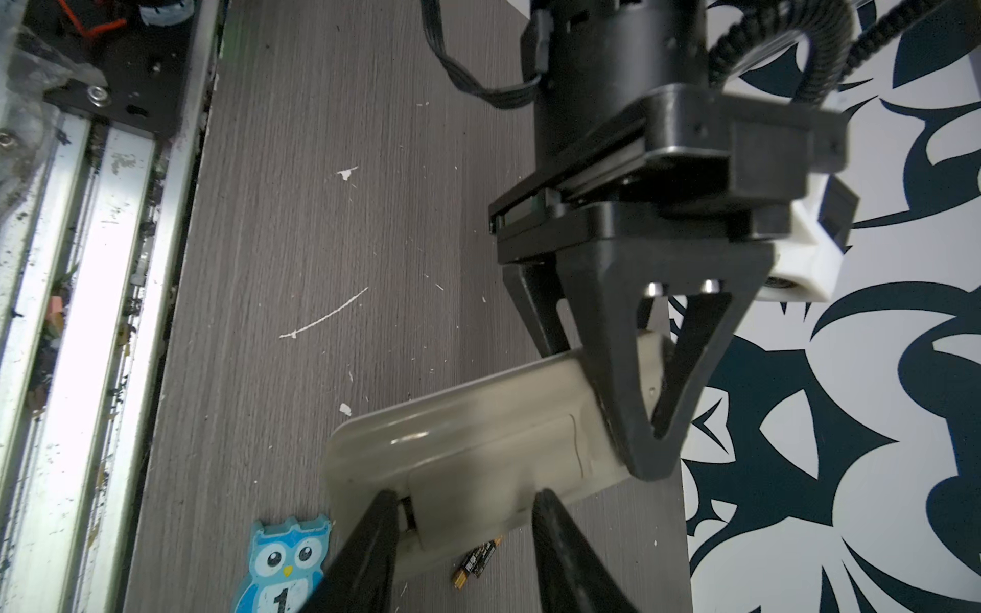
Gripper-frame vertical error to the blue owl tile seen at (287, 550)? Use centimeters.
The up/down move of the end effector in its own frame that lines it up with the blue owl tile seen at (287, 550) is 14.7 cm down.
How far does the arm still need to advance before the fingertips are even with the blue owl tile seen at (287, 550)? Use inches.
Along where the gripper points, the separation between its tips and the blue owl tile seen at (287, 550) is 3.0 in.
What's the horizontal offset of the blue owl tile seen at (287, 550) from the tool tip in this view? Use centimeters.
With respect to the gripper tips, the lateral displacement of the blue owl tile seen at (287, 550) is 11.7 cm left.
